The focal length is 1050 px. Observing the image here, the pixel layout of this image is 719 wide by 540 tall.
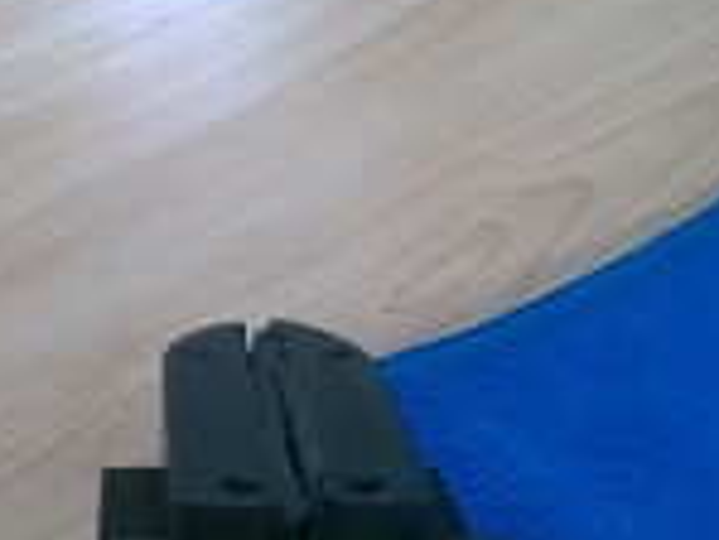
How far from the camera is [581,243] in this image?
24.2cm

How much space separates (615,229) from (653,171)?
0.072ft

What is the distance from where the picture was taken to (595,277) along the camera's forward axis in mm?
234

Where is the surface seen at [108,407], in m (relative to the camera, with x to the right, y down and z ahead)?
(-0.048, 0.027, 0.197)

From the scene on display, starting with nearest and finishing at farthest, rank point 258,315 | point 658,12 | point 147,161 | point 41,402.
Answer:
point 41,402
point 258,315
point 147,161
point 658,12

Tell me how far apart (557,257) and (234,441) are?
16.0cm

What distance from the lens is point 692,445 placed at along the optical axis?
0.213 meters

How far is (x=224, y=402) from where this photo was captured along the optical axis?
0.313 feet

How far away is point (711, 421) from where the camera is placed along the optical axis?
0.712ft

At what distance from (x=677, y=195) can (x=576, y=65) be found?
1.80 inches

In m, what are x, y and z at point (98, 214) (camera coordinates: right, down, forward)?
(-0.058, -0.012, 0.227)

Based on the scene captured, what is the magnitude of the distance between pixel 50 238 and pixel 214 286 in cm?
3.8

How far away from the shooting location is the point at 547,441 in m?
0.208

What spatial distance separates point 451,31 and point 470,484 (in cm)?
13.0

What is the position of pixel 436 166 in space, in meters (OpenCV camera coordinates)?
(0.016, -0.023, 0.251)

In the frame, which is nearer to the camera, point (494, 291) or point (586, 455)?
point (586, 455)

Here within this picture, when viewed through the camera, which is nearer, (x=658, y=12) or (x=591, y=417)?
(x=591, y=417)

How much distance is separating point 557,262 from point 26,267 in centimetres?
11.4

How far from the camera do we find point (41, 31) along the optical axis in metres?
0.262

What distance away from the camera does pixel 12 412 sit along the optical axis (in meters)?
0.193

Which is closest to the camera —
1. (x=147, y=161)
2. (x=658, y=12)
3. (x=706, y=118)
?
(x=147, y=161)

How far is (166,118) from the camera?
0.816 ft

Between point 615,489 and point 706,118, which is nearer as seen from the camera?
point 615,489
